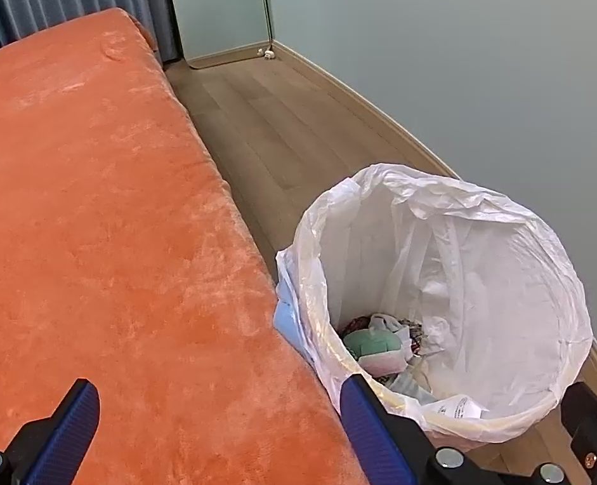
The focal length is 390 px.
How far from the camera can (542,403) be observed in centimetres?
20.7

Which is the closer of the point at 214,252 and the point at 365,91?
the point at 214,252

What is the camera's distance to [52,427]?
7.0 centimetres

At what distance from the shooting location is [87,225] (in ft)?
1.127

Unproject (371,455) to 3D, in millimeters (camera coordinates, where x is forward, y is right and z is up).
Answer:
(87, 20, -52)

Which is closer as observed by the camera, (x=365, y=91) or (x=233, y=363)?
(x=233, y=363)

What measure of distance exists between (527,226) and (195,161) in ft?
1.169

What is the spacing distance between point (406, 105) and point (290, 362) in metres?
1.161

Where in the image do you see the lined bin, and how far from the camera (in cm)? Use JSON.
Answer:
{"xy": [526, 269], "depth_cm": 33.0}

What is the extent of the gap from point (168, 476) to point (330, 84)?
1.597 metres

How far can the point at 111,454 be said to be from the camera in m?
0.199

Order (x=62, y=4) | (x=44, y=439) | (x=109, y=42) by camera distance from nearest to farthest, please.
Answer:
(x=44, y=439) → (x=109, y=42) → (x=62, y=4)

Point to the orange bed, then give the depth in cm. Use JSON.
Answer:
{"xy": [13, 269], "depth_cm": 30.3}

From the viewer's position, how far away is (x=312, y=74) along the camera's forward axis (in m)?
1.663

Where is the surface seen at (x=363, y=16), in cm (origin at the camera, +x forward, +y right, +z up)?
(121.0, 26.7, 79.3)

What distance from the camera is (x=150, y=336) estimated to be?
0.263 metres

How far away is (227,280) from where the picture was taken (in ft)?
1.009

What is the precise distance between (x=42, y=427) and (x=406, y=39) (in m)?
1.290

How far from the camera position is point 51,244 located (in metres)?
0.326
